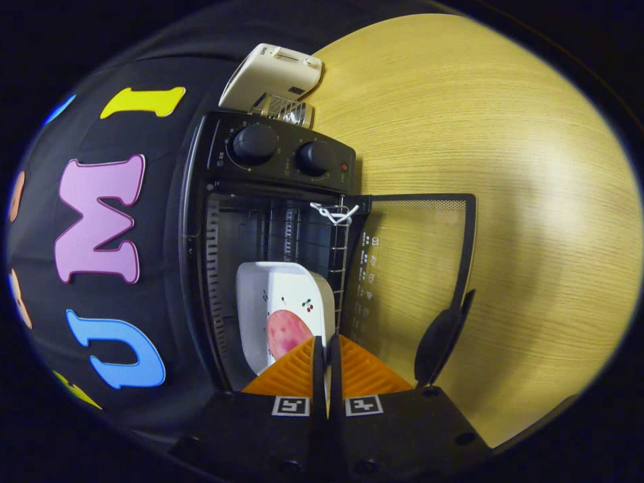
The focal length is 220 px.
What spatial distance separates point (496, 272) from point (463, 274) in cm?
3.2

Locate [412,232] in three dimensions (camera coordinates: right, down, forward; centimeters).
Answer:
(9.2, -1.1, 21.2)

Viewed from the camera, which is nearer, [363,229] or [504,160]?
[504,160]

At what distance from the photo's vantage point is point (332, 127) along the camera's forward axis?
0.295 meters

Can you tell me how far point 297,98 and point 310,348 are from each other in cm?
47.7

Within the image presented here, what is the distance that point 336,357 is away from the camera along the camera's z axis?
4.27 inches

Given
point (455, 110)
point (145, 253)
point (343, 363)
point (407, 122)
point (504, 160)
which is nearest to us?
point (343, 363)

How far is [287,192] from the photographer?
199mm

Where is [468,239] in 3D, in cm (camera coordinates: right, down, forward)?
(13.0, -0.3, 16.5)

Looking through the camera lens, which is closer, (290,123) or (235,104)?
(290,123)

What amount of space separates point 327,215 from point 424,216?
9.6 cm

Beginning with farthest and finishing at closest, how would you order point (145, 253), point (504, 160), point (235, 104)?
1. point (145, 253)
2. point (235, 104)
3. point (504, 160)

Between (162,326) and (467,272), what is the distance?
0.690m

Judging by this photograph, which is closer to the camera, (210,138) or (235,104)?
(210,138)

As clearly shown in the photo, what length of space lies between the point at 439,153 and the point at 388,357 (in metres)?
0.275

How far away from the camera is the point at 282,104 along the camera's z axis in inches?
12.62

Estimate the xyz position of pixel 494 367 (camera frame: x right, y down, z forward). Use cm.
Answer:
(17.1, 14.1, 12.9)

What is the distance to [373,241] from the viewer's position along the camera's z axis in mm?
250

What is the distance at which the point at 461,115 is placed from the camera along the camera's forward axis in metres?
0.154

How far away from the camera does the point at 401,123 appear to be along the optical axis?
210 mm

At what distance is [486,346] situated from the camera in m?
0.143

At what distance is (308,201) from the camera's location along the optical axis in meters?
0.220

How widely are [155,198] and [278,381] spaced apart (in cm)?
59.5
